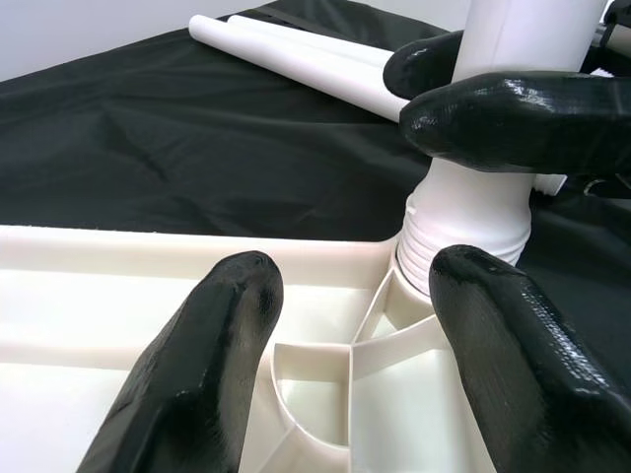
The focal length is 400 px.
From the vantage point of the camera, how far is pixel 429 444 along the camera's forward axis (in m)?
0.148

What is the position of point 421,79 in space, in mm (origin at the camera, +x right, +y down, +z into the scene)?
(43, -66, 169)

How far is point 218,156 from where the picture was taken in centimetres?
30.3

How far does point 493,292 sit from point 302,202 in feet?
0.657

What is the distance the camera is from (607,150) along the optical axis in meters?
0.104

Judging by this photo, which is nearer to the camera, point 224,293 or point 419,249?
point 224,293

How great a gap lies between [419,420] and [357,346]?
36mm

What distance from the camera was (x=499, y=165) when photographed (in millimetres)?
112

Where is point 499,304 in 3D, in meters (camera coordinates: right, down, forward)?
(0.031, 0.012, 0.070)

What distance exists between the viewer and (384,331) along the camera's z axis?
7.28 inches

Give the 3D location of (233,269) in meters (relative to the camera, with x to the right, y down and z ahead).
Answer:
(-0.018, 0.007, 0.084)

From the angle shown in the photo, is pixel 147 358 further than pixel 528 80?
No

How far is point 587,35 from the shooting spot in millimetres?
117

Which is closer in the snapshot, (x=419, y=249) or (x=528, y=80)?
(x=528, y=80)

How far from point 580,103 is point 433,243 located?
6.8 cm

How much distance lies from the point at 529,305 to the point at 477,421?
26mm

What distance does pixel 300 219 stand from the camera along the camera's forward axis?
25.3 cm

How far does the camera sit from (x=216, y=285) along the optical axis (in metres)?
0.077

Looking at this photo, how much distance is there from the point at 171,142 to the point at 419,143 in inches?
9.91

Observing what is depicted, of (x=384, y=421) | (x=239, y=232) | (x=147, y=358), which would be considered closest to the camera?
(x=147, y=358)

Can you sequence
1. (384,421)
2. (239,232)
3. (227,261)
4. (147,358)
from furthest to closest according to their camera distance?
(239,232) → (384,421) → (227,261) → (147,358)

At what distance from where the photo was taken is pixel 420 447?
0.148 metres

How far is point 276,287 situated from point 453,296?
0.042 m
